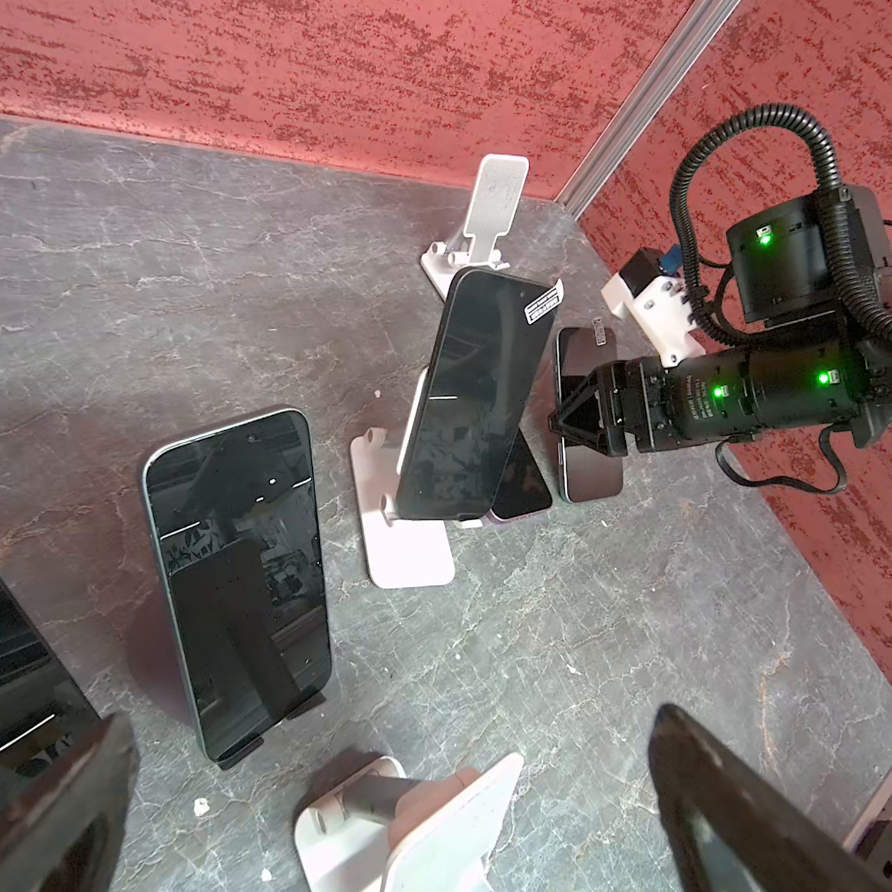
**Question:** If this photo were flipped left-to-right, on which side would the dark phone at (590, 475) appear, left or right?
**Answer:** left

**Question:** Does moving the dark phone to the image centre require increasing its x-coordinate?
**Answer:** no

